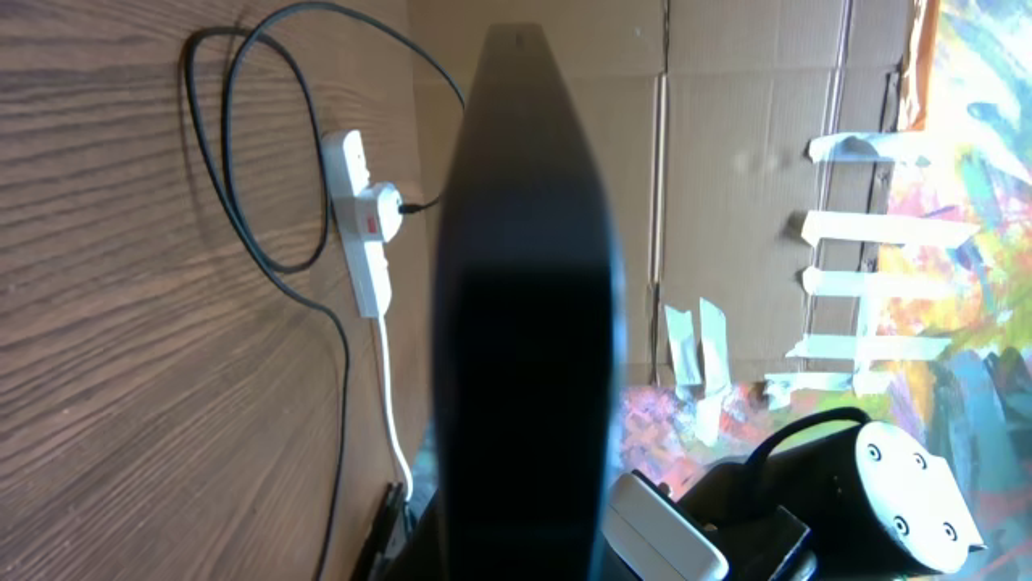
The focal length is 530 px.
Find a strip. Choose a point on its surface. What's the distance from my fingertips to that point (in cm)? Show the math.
Where the fingertips would meet: pixel (512, 477), depth ≈ 9.5 cm
Strip: pixel (882, 228), depth ≈ 100.9 cm
Ahead = object depth - fingertip depth = 100.9 - 9.5 = 91.4 cm
Right of the fingertips ≈ 71.1 cm
Down from the fingertips ≈ -15.7 cm
Distance = √(ahead² + right² + down²) = √(91.4² + 71.1² + (-15.7)²) = 116.9 cm
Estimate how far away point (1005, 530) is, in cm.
124.8
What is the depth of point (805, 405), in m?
1.134
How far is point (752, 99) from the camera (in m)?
0.932
